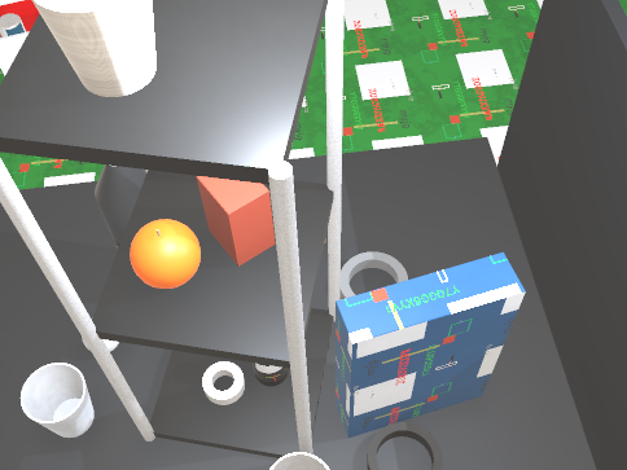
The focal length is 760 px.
Input: Which is farther out, the cup seen at column 58, row 399 or the spot at column 12, row 42?
Output: the spot at column 12, row 42
Input: Compute the depth of the spot at column 178, row 334 in camera coordinates.
Output: 78.3 cm
Input: How far does the camera sit from the spot at column 249, row 396?
Output: 106.3 cm
Input: What's the z-distance of the spot at column 224, row 440 from the camera?
Output: 102.7 cm
